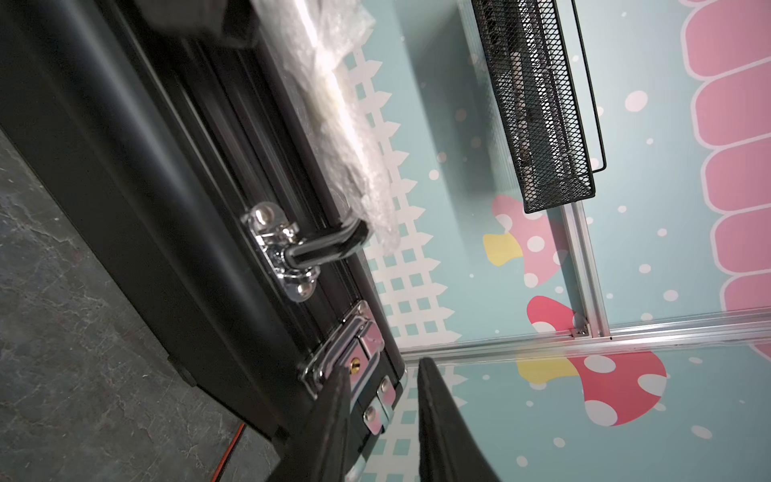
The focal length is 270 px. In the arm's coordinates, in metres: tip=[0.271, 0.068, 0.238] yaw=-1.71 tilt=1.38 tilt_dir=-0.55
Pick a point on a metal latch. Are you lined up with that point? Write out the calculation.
Metal latch: pixel (293, 255)
Going straight down, the gripper lands at: (60, 414)
Gap right in the image ~ -0.037 m (measured in the arm's xy plane; from this camera angle, the point appears right of the landing spot)
Gap up in the image ~ 0.034 m
Image right, in the arm's axes = (cos(yaw), sin(yaw)) = (cos(-1.71), sin(-1.71)) = (-0.139, -0.990)
Image up, in the arm's axes = (-sin(yaw), cos(yaw)) = (0.990, -0.139)
Move = gap right * image right + gap up * image up = -0.037 * (-0.139, -0.990) + 0.034 * (0.990, -0.139) = (0.039, 0.032) m
New position = tip + move = (0.271, 0.068) + (0.039, 0.032) = (0.310, 0.100) m
Length of the move = sqrt(0.039**2 + 0.032**2) = 0.050 m
Lined up (within 0.02 m)? 0.050 >= 0.02, so no
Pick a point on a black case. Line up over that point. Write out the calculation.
Black case: pixel (151, 124)
Going straight down, the gripper lands at: (60, 414)
Gap right in the image ~ -0.085 m (measured in the arm's xy plane; from this camera angle, the point appears right of the landing spot)
Gap up in the image ~ 0.053 m
Image right, in the arm's axes = (cos(yaw), sin(yaw)) = (cos(-1.71), sin(-1.71)) = (-0.139, -0.990)
Image up, in the arm's axes = (-sin(yaw), cos(yaw)) = (0.990, -0.139)
Move = gap right * image right + gap up * image up = -0.085 * (-0.139, -0.990) + 0.053 * (0.990, -0.139) = (0.064, 0.077) m
New position = tip + move = (0.271, 0.068) + (0.064, 0.077) = (0.335, 0.145) m
Length of the move = sqrt(0.064**2 + 0.077**2) = 0.100 m
Lined up before moving (within 0.02 m)? 0.100 >= 0.02, so no
